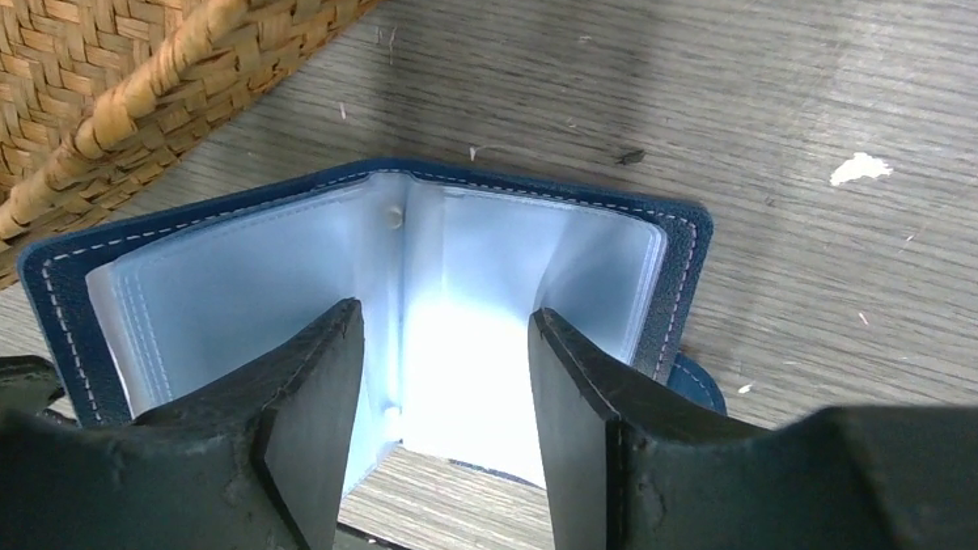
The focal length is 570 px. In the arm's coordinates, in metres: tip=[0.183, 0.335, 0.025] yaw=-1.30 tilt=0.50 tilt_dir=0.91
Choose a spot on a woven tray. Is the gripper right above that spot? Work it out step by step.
Woven tray: pixel (88, 49)
Spot straight below the gripper: (453, 304)
Gap right in the picture ≈ -0.104 m
Gap up in the picture ≈ 0.063 m
Picture right, in the arm's axes = (cos(yaw), sin(yaw)) = (cos(-1.30), sin(-1.30)) = (0.267, -0.964)
Picture up, in the arm's axes = (-sin(yaw), cos(yaw)) = (0.964, 0.267)
Move = gap right × picture right + gap up × picture up = -0.104 × (0.267, -0.964) + 0.063 × (0.964, 0.267) = (0.033, 0.117) m
Target = tip + move = (0.183, 0.335) + (0.033, 0.117) = (0.216, 0.452) m
Distance to move = √(0.033² + 0.117²) = 0.122 m
Lined up (within 0.02 m)? 0.122 ≥ 0.02, so no
